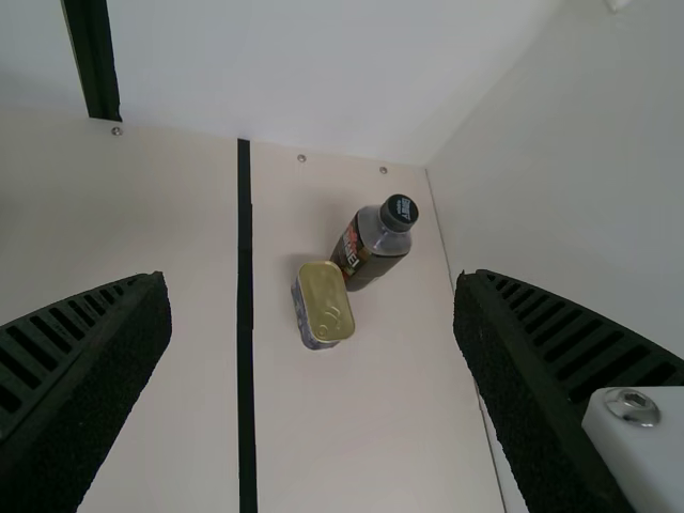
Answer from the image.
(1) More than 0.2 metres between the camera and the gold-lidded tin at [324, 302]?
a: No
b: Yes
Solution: b
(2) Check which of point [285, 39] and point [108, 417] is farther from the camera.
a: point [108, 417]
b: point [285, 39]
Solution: b
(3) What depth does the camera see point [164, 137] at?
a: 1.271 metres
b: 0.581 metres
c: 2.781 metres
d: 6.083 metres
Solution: b
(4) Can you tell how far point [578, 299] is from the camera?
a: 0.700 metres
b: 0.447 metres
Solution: b
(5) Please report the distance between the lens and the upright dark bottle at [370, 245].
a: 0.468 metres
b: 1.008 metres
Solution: a
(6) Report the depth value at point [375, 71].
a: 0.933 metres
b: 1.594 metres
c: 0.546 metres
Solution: c
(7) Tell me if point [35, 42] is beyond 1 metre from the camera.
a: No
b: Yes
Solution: a
